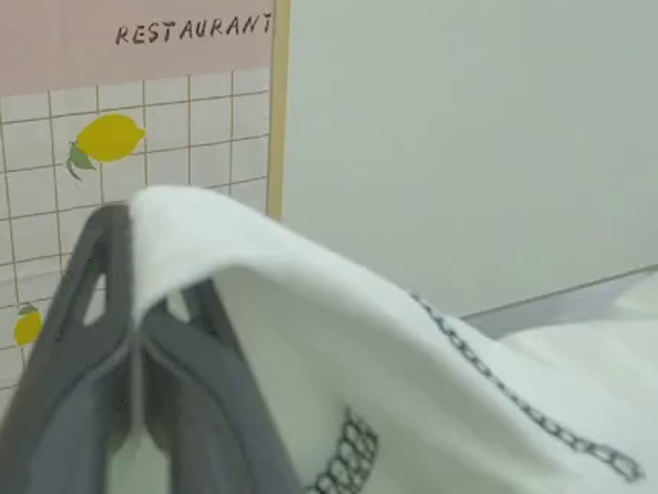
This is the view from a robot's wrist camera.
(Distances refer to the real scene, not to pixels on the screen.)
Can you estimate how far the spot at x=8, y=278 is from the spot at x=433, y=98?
The spot at x=433, y=98 and the spot at x=8, y=278 sit about 0.700 metres from each other.
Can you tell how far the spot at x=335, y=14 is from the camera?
The range from the camera to the spot at x=335, y=14 is 1.027 metres.
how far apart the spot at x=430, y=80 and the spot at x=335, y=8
A straight line from the spot at x=430, y=80 to the spot at x=335, y=8 would be 0.210 metres long.
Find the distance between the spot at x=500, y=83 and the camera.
The depth of the spot at x=500, y=83 is 1.247 metres.
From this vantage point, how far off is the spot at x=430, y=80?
The spot at x=430, y=80 sits 1.167 metres from the camera.
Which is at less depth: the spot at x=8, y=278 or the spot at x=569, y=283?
In the depth comparison of the spot at x=8, y=278 and the spot at x=569, y=283, the closer one is the spot at x=8, y=278.
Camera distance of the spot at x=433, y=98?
Looking through the camera, the spot at x=433, y=98 is about 1.183 metres away.
